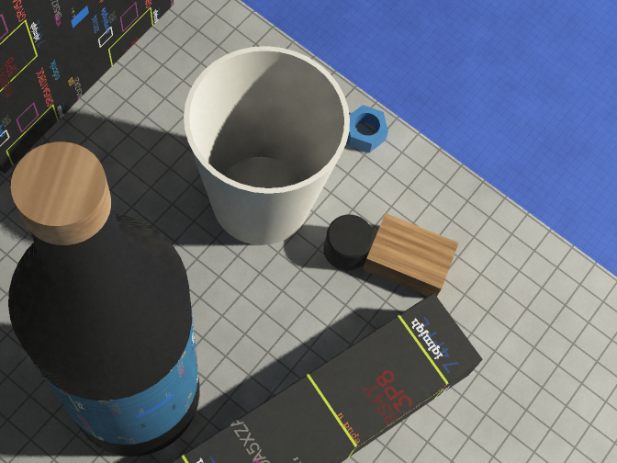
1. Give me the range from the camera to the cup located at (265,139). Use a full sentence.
The camera sees the cup located at (265,139) at a depth of 651 mm.
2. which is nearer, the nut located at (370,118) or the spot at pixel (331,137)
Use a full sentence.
Looking at the nut located at (370,118) and the spot at pixel (331,137), the camera sits closer to the spot at pixel (331,137).
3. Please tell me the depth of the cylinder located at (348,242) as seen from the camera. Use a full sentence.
Along the camera's viewing axis, the cylinder located at (348,242) is 628 mm out.
